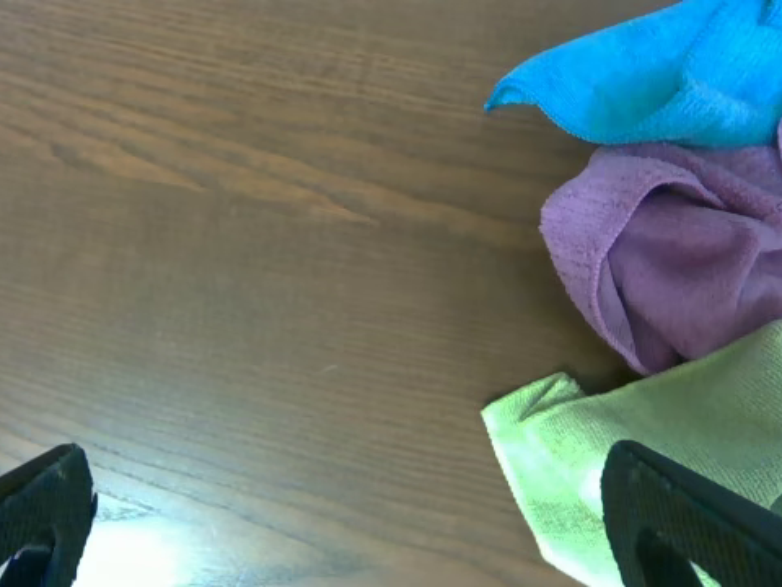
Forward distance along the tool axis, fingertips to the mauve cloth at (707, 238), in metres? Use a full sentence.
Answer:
Counting only the direction the gripper points, the mauve cloth at (707, 238) is ahead of the jaw tips by 0.17 metres.
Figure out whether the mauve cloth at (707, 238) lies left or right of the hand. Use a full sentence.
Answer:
With respect to the fingers, the mauve cloth at (707, 238) is located on the right.
